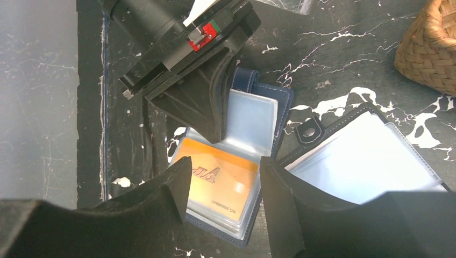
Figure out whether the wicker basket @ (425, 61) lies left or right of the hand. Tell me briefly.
I'm going with right.
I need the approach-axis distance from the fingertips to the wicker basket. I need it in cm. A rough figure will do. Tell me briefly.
5 centimeters more.
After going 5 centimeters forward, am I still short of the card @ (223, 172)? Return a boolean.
false
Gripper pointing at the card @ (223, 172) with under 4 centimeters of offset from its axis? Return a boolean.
false
